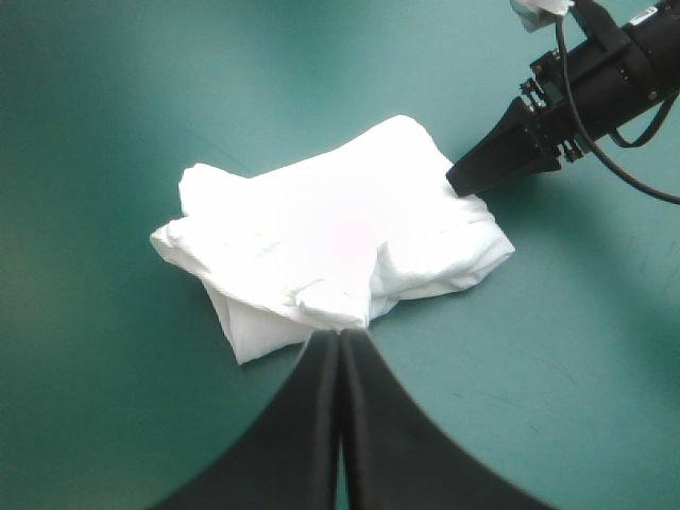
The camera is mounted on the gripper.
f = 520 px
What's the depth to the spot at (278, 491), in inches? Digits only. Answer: 2.4
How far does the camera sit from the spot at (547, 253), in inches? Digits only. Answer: 16.8
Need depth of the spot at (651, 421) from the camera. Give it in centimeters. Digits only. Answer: 37.5
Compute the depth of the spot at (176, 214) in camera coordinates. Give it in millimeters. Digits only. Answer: 442
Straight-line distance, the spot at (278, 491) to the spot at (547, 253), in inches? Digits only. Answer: 16.0
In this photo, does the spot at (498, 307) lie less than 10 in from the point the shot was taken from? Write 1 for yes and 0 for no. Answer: 0
